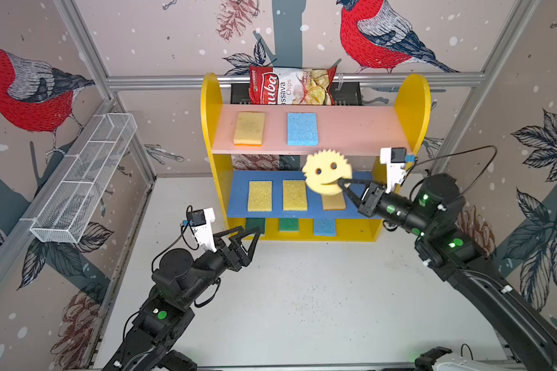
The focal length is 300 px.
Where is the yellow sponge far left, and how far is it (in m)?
(294, 194), 0.958 m
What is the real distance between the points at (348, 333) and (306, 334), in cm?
11.6
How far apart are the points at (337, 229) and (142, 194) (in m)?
0.806
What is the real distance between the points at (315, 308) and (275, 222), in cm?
32.2
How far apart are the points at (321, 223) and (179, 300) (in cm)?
62.2
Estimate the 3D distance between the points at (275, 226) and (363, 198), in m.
0.483
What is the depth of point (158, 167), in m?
1.237
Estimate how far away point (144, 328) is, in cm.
51.1
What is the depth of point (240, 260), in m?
0.606
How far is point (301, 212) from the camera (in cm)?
92.1
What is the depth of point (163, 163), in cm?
123.2
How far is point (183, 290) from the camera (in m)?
0.539
